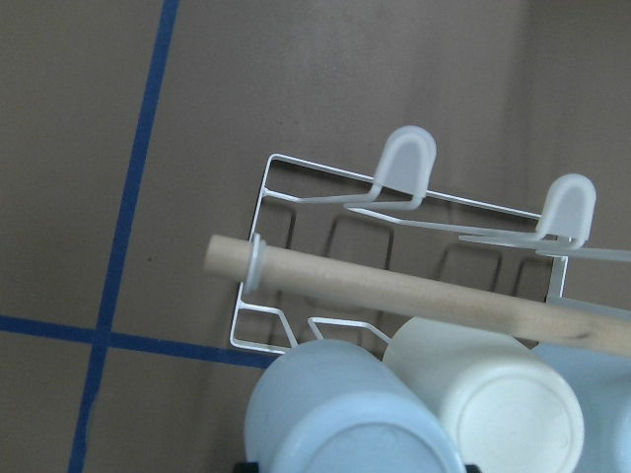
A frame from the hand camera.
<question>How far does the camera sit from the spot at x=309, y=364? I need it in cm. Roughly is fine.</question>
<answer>~17 cm.</answer>
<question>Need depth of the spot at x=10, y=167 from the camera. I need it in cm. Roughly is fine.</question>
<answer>~30 cm.</answer>
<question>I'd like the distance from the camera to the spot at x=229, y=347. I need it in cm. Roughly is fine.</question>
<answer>~31 cm.</answer>
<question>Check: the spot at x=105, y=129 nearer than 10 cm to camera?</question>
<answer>No.</answer>
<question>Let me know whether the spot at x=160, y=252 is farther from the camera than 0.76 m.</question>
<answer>No.</answer>
